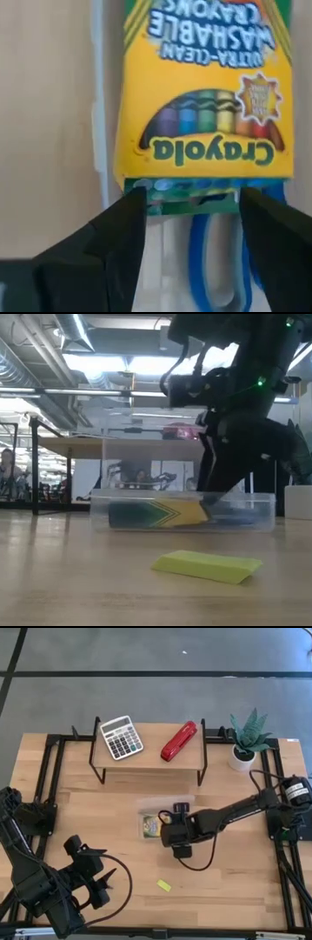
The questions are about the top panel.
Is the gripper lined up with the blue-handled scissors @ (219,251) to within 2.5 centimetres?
nope
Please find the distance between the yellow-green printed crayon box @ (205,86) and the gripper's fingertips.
4.6 centimetres
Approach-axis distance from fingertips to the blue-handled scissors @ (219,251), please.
2.9 centimetres
